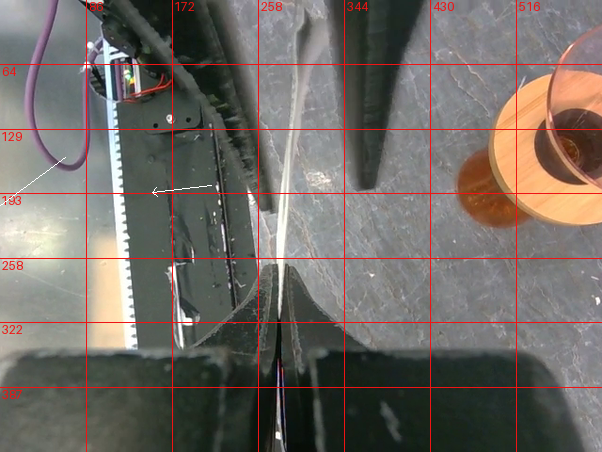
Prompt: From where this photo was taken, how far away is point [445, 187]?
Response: 0.456 m

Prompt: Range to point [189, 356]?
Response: 0.034 m

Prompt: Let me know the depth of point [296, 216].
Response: 0.461 m

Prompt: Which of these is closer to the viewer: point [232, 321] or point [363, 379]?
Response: point [363, 379]

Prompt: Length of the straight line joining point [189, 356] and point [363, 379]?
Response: 0.014 m

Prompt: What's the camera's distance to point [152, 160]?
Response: 0.473 m

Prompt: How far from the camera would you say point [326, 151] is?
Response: 0.468 m

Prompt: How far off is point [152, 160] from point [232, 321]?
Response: 0.424 m

